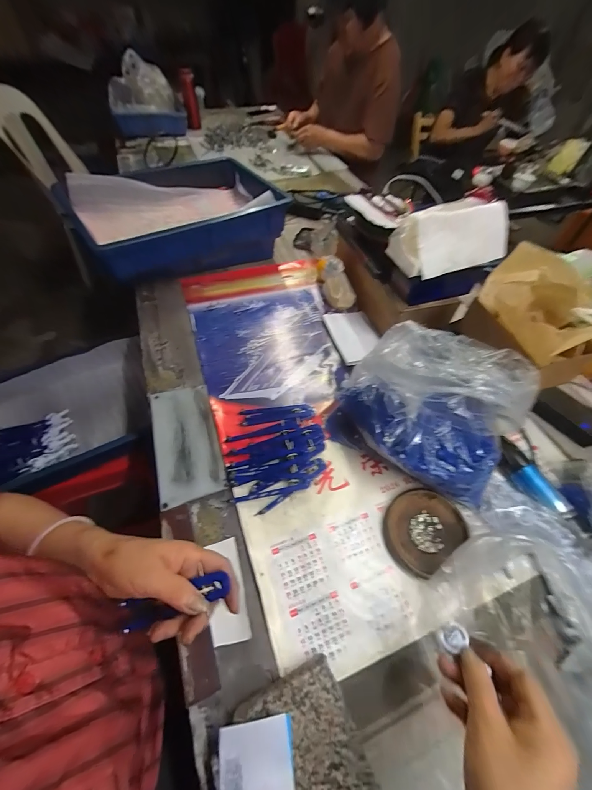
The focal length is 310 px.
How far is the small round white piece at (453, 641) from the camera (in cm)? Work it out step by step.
Edge pixels: (444, 626), (463, 652)
Physical size ~ 3.0 cm
Size in the image = sqrt((463 - 444)**2 + (652 - 626)**2) = 32 px
Depth = focal length * physical size / size in the image = 310 * 3.0 / 32 = 29.1 cm
